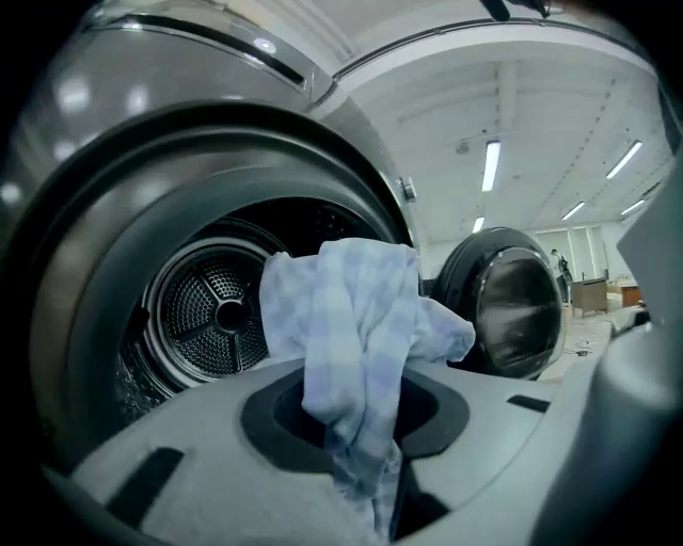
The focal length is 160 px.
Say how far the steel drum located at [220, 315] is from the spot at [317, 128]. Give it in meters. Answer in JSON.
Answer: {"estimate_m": 0.526}
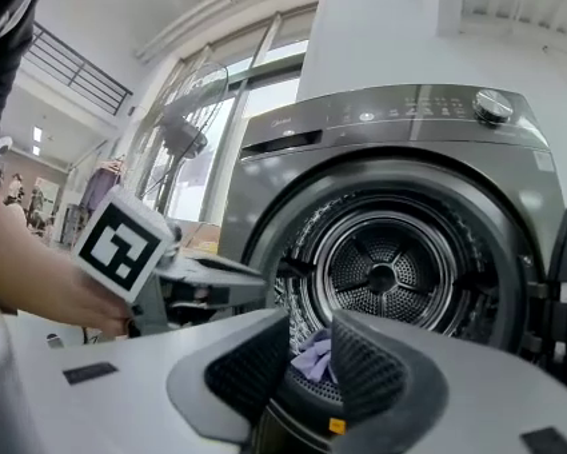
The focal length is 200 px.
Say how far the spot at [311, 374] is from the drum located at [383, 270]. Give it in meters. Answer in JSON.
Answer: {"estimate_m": 0.489}
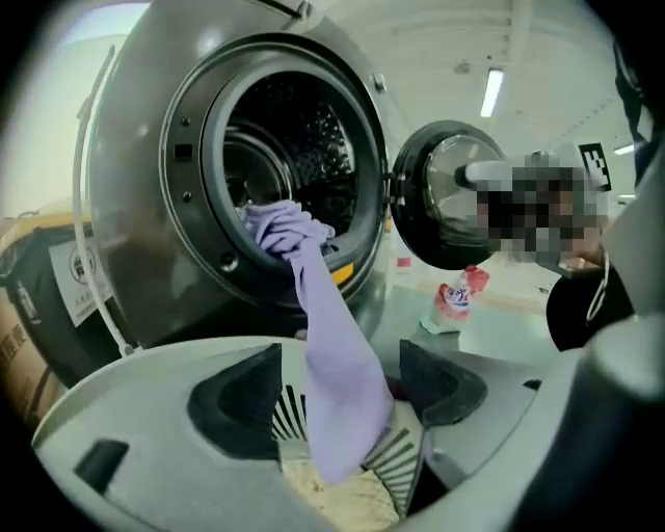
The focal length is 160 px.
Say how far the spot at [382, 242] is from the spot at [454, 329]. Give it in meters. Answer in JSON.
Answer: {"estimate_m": 0.420}
